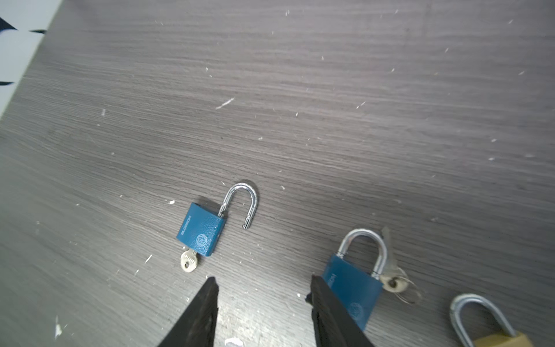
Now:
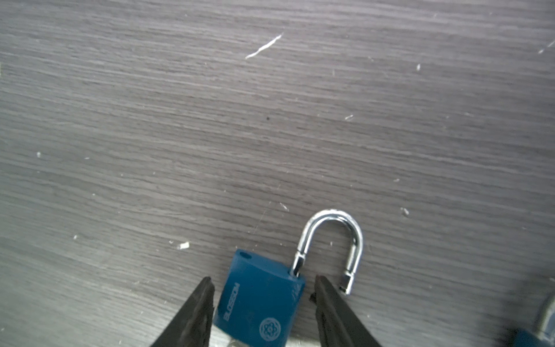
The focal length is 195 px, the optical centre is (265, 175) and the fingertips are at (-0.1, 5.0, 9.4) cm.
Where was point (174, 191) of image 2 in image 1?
[172, 174]
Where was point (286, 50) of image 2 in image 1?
[234, 105]
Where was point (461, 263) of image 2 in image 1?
[308, 217]
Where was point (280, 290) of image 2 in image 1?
[209, 221]
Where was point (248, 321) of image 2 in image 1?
[192, 235]
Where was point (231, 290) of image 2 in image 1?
[186, 219]
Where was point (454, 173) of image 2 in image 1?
[309, 168]
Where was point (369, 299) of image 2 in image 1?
[259, 235]
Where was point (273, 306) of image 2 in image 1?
[205, 228]
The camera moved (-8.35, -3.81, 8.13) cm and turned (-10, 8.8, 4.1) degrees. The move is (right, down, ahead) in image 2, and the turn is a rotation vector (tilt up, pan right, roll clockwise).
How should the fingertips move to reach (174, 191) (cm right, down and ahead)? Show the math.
Match in image 1: (172, 174)
Lens distortion: small
Without the rotation = (172, 174) rotated by (10, -8.8, -4.1) degrees = (129, 146)
Disparity in x = 129 − 174 = -45 px
Pixels from centre = 129 − 265 = -136 px
Depth = (focal length × move right − pixels from centre × move ahead) / disparity = (195 × (-8.35) − (-136) × 8.13) / (-45) = (-1628.25 − (-1105.68)) / (-45) = -522.57 / (-45) = 11.6 cm
Right of the camera = (x − centre x) × depth / focal length = (174 − 265) × 11.6 / 195 = -5.4 cm
Down from the camera = (y − centre y) × depth / focal length = (191 − 175) × 11.6 / 195 = 1.0 cm
From the fingertips = (right, down, depth) − fingertips = (-5.4, 1.0, 11.6) − (-0.1, 5.0, 9.4) = (-5.3, -4.0, 2.2) cm
Between the fingers? no
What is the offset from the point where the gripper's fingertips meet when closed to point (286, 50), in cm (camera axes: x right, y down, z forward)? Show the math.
Match in image 1: (234, 105)
Lens distortion: small
Without the rotation = (234, 105) rotated by (10, -8.8, -4.1) degrees = (191, 63)
Disparity in x = 191 − 286 = -95 px
Pixels from centre = 191 − 265 = -74 px
Depth = (focal length × move right − pixels from centre × move ahead) / disparity = (195 × (-8.35) − (-74) × 8.13) / (-95) = (-1628.25 − (-601.62)) / (-95) = -1026.63 / (-95) = 10.8 cm
Right of the camera ≈ 1.2 cm
Down from the camera ≈ -6.5 cm
From the fingertips = (right, down, depth) − fingertips = (1.2, -6.5, 10.8) − (-0.1, 5.0, 9.4) = (1.3, -11.5, 1.4) cm
Between the fingers? no
